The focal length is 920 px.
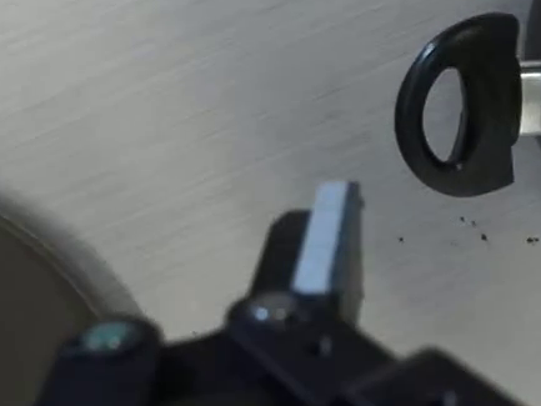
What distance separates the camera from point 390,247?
0.534 m

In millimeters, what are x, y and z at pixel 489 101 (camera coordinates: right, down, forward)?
(93, -43, 383)

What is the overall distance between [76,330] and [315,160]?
16.3cm

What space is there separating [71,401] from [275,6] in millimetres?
387

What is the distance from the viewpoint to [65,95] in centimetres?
49.7

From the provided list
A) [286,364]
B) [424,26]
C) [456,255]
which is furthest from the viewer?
[456,255]

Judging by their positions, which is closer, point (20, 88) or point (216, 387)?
point (216, 387)

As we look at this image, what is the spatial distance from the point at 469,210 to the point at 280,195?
0.108 m

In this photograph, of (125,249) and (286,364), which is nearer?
(286,364)

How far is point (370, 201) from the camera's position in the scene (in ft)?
1.710

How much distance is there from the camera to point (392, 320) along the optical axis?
0.556 metres

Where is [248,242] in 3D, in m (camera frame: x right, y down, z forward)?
(-0.011, 0.022, 0.534)

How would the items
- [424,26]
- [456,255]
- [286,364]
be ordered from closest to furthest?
[286,364], [424,26], [456,255]

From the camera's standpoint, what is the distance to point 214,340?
0.123m

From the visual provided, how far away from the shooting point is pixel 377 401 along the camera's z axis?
0.306 ft

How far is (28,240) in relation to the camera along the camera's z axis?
511 mm

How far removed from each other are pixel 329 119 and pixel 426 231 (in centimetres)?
9.1

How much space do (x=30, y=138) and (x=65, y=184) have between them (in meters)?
0.031

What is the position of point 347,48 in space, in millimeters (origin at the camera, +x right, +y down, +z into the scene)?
(40, -82, 480)

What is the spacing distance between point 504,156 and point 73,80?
0.228 meters

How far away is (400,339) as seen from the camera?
1.844 ft

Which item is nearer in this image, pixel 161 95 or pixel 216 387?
pixel 216 387

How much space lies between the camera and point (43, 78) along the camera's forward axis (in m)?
0.494
